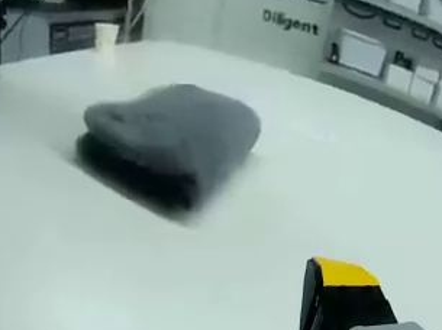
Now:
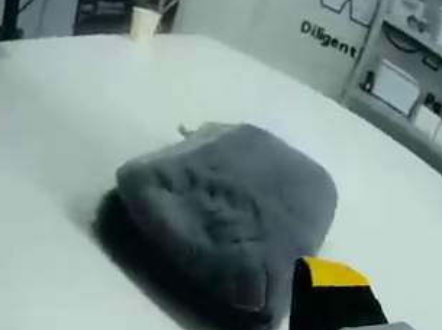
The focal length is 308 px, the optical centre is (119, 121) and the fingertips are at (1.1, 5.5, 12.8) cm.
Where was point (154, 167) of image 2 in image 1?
[109, 109]
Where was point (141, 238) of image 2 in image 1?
[107, 153]
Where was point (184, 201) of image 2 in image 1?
[133, 125]
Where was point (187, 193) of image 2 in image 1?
[135, 121]
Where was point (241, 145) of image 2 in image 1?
[174, 94]
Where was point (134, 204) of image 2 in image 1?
[96, 131]
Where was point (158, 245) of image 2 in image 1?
[117, 151]
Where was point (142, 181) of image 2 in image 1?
[98, 115]
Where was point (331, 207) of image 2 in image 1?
[252, 125]
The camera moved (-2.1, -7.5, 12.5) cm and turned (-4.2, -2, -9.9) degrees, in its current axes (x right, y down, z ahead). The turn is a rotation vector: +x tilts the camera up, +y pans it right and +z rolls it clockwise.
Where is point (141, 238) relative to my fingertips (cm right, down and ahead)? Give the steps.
Same point in image 1: (107, 153)
Lens distortion: small
With the camera's turn undone = (107, 153) rotated by (4.2, 2, 9.9) degrees = (114, 129)
Parallax in y = 129 - 238 = -109 px
Pixels from centre = 129 - 121 = 8 px
Depth = (focal length * move down - pixels from centre * move ahead) / parallax = (308 * (-7.5) - 8 * 12.5) / (-109) = (-2310 - 100) / (-109) = -2410 / (-109) = 22.1 cm
Right of the camera: about 1.7 cm
Down from the camera: about 8.9 cm
From the fingertips = (right, down, depth) - fingertips = (1.7, 8.9, 22.1) - (1.1, 5.5, 12.8) = (0.6, 3.4, 9.3) cm
Is that point where the fingertips would close? no
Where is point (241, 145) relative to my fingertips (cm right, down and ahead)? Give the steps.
Same point in image 1: (174, 94)
Lens distortion: small
With the camera's turn undone = (174, 94) rotated by (4.2, 2, 9.9) degrees = (191, 82)
Parallax in y = 82 - 145 = -63 px
Pixels from centre = 82 - 121 = -39 px
Depth = (focal length * move down - pixels from centre * move ahead) / parallax = (308 * (-7.5) - (-39) * 12.5) / (-63) = (-2310 - (-487.5)) / (-63) = -1822.5 / (-63) = 28.9 cm
Right of the camera: about 12.2 cm
Down from the camera: about 2.4 cm
From the fingertips = (right, down, depth) - fingertips = (12.2, 2.4, 28.9) - (1.1, 5.5, 12.8) = (11.1, -3.1, 16.1) cm
Is that point where the fingertips would close? no
